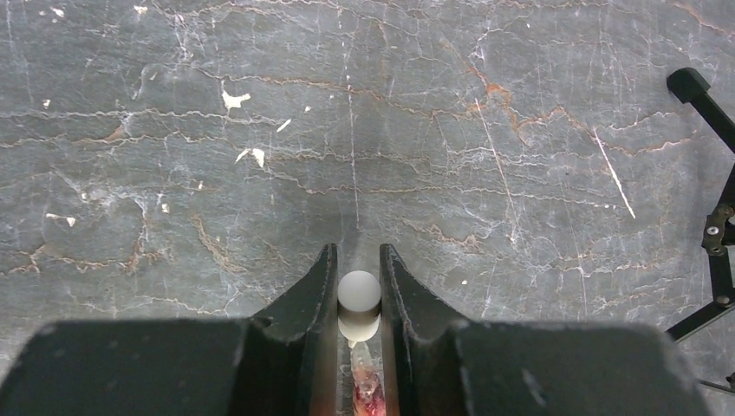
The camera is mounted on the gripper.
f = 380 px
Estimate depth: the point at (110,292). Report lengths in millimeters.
The distance between the lens and the point at (110,292) is 142 mm.
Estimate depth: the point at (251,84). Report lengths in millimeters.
The distance between the lens and the point at (251,84) is 158 mm.
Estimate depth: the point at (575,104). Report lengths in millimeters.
The distance between the lens and the point at (575,104) is 224 mm.
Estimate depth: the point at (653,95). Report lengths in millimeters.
The distance between the lens and the point at (653,95) is 250 mm.
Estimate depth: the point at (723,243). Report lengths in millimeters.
The distance between the lens and the point at (723,243) is 250 mm.
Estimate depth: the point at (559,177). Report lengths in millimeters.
The distance between the lens and the point at (559,177) is 221 mm.
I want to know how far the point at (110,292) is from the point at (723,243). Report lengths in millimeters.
From the point at (110,292) to the point at (723,243) it is 355 mm.
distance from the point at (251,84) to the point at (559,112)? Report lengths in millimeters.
A straight line from the point at (251,84) to the point at (559,112) would be 174 mm long.
